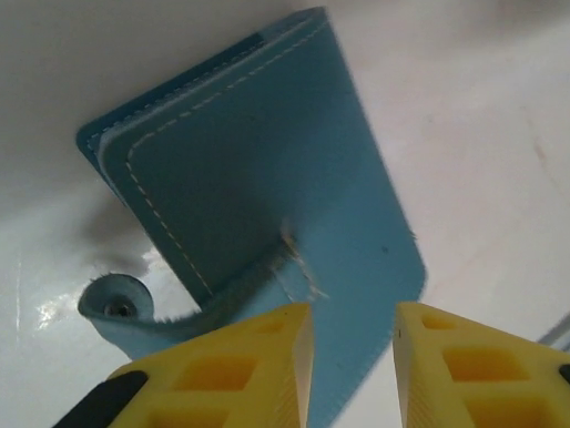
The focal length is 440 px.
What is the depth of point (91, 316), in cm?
10.8
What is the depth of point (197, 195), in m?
0.098
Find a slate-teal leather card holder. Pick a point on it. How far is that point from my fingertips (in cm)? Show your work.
Where the fingertips would meet: pixel (352, 323), depth: about 9.4 cm
Slate-teal leather card holder: pixel (245, 162), depth: about 10.5 cm
Ahead = object depth - fingertip depth = 10.5 - 9.4 = 1.1 cm
Right of the fingertips: about -2.6 cm
Down from the fingertips: about -3.5 cm
Distance = sqrt(ahead^2 + right^2 + down^2) = sqrt(1.1^2 + (-2.6)^2 + (-3.5)^2) = 4.5 cm
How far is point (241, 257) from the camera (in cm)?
10.5
